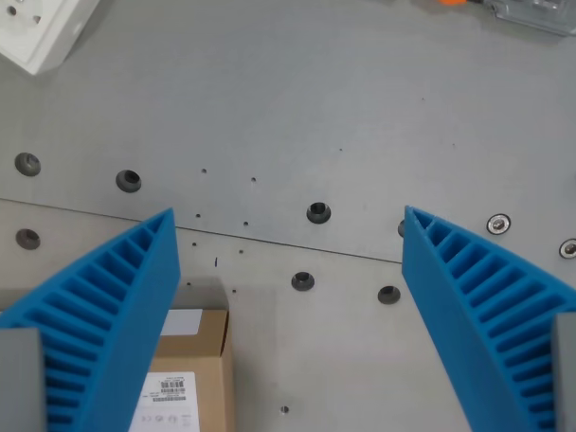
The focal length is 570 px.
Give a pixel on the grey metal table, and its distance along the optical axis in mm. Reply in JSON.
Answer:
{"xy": [294, 100], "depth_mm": 389}

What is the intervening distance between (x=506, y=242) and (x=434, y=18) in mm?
175

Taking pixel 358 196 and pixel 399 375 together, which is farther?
pixel 399 375

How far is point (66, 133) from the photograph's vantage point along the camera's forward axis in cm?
39.7

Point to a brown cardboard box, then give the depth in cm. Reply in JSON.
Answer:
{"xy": [199, 372], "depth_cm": 40.7}

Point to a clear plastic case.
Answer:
(541, 4)

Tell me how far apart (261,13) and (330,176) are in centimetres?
11.9

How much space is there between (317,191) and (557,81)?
0.17 meters

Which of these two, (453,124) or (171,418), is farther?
(171,418)

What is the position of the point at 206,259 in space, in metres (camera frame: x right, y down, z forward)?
(-0.063, 0.033, 0.439)

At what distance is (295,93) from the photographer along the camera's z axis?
15.25 inches

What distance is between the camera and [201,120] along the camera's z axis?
0.40m

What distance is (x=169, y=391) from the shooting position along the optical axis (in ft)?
1.35

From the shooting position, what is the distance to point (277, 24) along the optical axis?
0.37 m

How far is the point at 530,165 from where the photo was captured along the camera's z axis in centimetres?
41.0

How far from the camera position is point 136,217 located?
424 millimetres

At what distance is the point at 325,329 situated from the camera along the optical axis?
46.8 cm

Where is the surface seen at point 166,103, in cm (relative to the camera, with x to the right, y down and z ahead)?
(-8.2, -7.6, 38.9)

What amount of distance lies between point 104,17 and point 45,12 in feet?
0.17

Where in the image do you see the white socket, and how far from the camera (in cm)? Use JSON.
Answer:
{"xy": [35, 23], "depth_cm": 32.5}

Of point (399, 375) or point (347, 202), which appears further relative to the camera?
point (399, 375)
